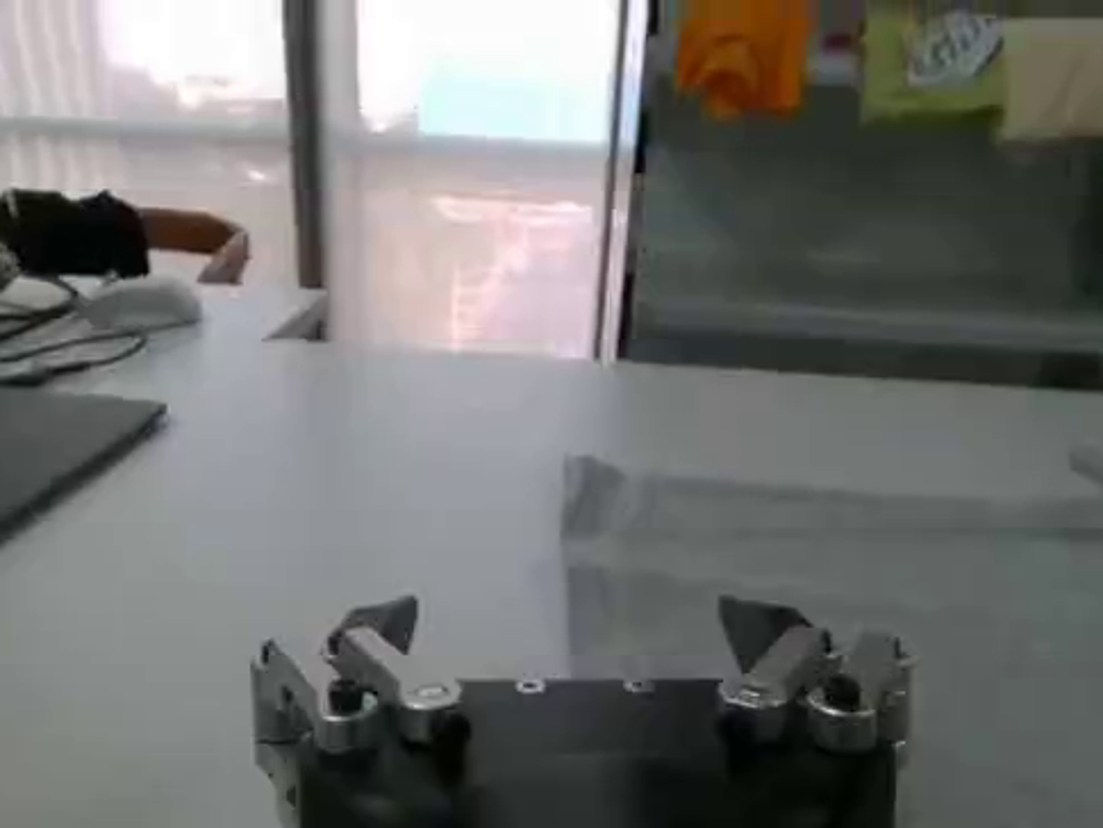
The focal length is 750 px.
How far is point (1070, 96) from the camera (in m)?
1.040
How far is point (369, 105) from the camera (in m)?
1.674
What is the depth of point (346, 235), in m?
1.780
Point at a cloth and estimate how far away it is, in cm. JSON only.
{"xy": [728, 51], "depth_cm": 103.2}
